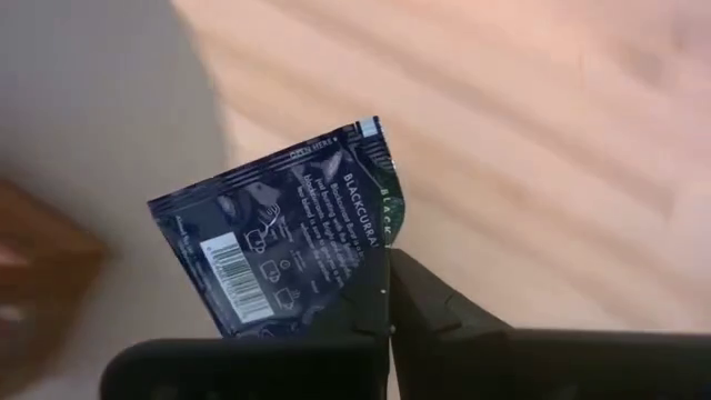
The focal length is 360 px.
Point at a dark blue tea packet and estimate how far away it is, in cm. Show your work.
Location: (272, 227)
Opposite edges: (191, 279), (403, 197)
Span in pixels = √((403 - 191)² + (279 - 197)²) = 227 px
Physical span ≈ 7.2 cm
Depth = focal length · physical span / span in pixels = 360 · 7.2 / 227 = 11.4 cm
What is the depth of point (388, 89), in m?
0.17
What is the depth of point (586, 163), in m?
0.17
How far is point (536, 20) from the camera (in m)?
0.17
